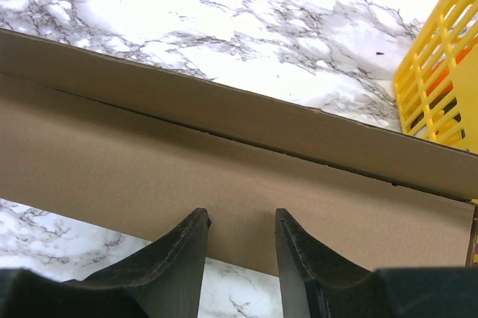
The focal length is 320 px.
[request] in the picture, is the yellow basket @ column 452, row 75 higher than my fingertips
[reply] yes
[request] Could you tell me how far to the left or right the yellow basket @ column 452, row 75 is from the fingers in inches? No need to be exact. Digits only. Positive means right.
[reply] 7
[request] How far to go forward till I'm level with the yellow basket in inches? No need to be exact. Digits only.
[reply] 6
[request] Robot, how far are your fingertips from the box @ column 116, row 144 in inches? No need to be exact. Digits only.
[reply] 3
